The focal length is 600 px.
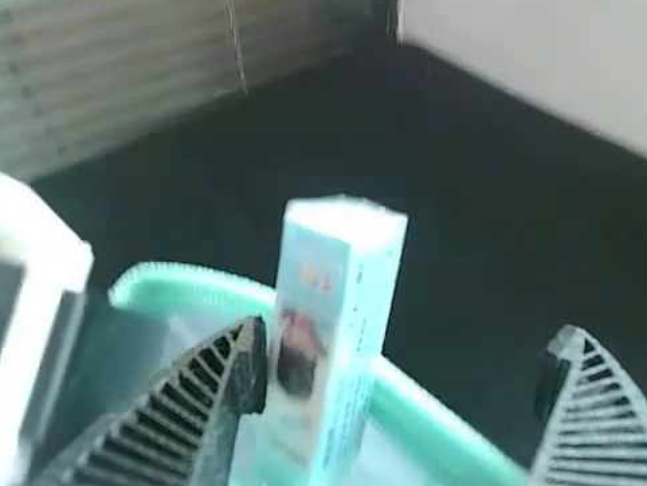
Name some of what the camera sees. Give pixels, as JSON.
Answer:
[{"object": "light blue box", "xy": [333, 336]}]

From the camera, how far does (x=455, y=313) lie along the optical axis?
16.57 inches

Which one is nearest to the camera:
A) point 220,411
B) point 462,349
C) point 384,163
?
point 220,411

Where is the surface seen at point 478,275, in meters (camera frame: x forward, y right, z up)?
(0.445, 0.113, -0.024)

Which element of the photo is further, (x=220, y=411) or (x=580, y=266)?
(x=580, y=266)

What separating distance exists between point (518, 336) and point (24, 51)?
47.5 centimetres

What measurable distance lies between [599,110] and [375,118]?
0.665 feet

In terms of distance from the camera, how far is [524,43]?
560 millimetres

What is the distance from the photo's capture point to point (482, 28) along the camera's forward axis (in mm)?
596

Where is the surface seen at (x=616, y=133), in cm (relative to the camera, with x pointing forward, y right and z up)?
(52.7, 25.3, 9.4)

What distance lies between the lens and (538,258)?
0.454 m

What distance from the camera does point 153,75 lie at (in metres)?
0.611

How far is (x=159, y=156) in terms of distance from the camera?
58.3 cm

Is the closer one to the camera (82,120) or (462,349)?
(462,349)

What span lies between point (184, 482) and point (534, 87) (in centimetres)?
56.5

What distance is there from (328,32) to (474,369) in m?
0.474

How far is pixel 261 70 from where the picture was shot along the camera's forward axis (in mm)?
683

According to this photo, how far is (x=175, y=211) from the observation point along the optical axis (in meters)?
0.521
